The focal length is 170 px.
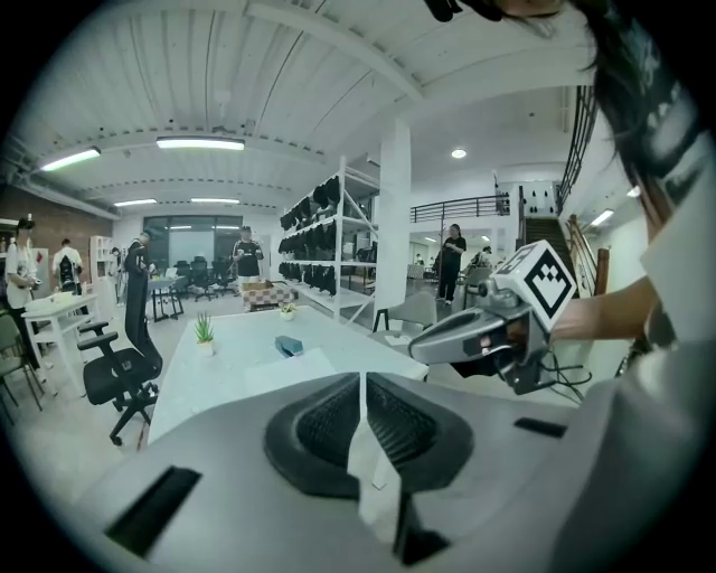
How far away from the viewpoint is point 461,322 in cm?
19.3

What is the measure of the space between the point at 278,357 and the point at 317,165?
3.19 meters

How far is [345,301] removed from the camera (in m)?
1.73

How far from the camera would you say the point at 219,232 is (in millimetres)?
4150

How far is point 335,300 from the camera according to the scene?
1.55m

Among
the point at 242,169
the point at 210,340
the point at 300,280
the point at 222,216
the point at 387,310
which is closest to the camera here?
the point at 210,340

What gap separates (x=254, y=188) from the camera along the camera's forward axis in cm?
355.7

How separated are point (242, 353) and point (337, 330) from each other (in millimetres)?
363

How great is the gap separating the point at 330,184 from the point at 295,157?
5.356ft

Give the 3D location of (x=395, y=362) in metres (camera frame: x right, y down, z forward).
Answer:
(0.108, 0.223, 0.471)

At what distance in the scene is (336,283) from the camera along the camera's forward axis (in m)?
1.52

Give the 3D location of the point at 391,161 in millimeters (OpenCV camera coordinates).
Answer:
(328, -1299, 1486)

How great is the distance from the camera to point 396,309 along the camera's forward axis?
1539mm

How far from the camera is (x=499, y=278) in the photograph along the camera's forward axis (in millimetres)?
162

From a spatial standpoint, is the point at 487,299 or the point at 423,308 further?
the point at 423,308

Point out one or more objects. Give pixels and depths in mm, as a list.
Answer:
- paper (290, 368): 405 mm

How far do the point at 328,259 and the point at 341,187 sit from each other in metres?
1.03

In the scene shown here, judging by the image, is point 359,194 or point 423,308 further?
point 359,194
